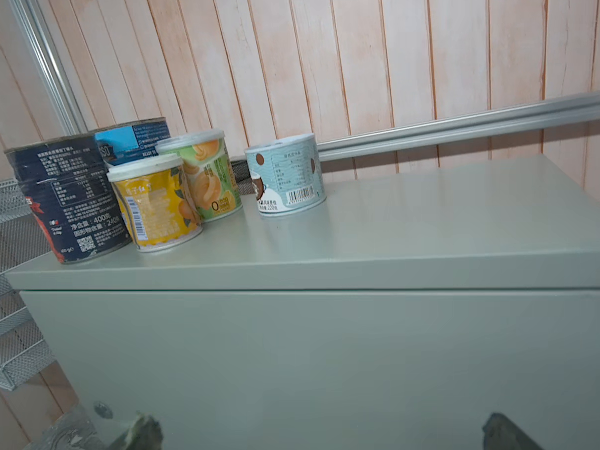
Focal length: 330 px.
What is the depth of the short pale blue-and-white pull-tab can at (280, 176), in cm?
32.5
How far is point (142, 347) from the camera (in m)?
0.318
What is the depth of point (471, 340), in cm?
19.6
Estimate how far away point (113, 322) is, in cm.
32.0
